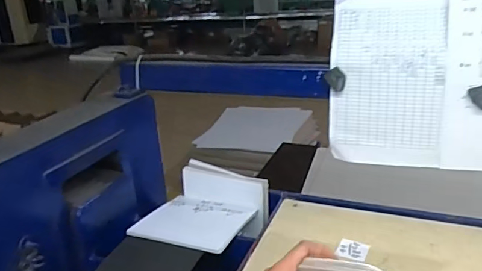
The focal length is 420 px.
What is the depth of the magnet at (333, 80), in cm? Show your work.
Edges: (327, 71), (343, 90)
Physical size: about 4.4 cm
Size in pixels = sqrt((343 - 327)^2 + (90 - 71)^2) = 25 px
Depth = focal length * physical size / size in pixels = 420 * 4.4 / 25 = 73.9 cm
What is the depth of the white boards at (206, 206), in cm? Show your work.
Edges: (127, 234), (267, 181)
Physical size: about 31.3 cm
Size in pixels = sqrt((267 - 127)^2 + (234 - 181)^2) = 150 px
Depth = focal length * physical size / size in pixels = 420 * 31.3 / 150 = 87.6 cm
